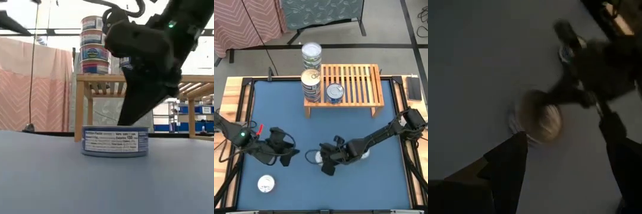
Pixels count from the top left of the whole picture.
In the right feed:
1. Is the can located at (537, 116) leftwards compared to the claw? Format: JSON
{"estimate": true}
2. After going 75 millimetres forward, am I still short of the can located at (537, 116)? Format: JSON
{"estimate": true}
